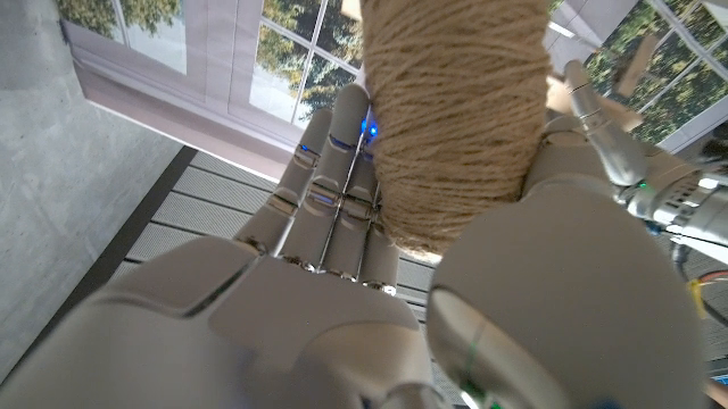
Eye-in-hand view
Which has the larger depth value, the spot at pixel <124, 136> or the spot at pixel <188, 183>? Answer: the spot at pixel <188, 183>
What's the camera depth reading for the spot at pixel <259, 18> (cm)? Answer: 55.4 cm
How far off is the spot at pixel <175, 65> from whoever took this picture (cm)? Answer: 62.3 cm
